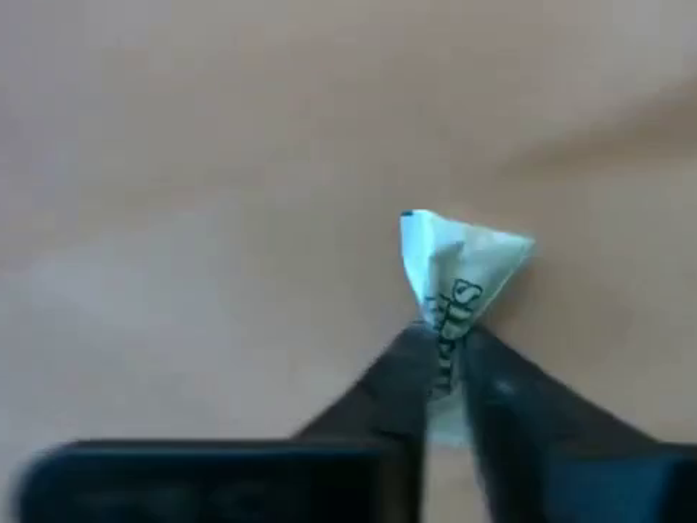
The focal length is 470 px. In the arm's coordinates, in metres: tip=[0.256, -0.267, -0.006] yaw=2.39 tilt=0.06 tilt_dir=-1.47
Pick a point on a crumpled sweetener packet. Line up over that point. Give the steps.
Crumpled sweetener packet: pixel (461, 275)
Spot straight below the gripper: (450, 347)
Offset right in the picture ≈ 0.001 m
Offset up in the picture ≈ 0.023 m
Picture right, in the arm's axes = (cos(yaw), sin(yaw)) = (cos(2.39), sin(2.39)) = (-0.731, 0.683)
Picture up, in the arm's axes = (-sin(yaw), cos(yaw)) = (-0.683, -0.731)
Move = offset right × picture right + offset up × picture up = 0.001 × (-0.731, 0.683) + 0.023 × (-0.683, -0.731) = (-0.016, -0.016) m
Goal = tip + move = (0.256, -0.267) + (-0.016, -0.016) = (0.240, -0.283) m
Length of the move = √((-0.016)² + (-0.016)²) = 0.023 m
Lined up to begin with (within 0.02 m)? 0.023 ≥ 0.02, so no
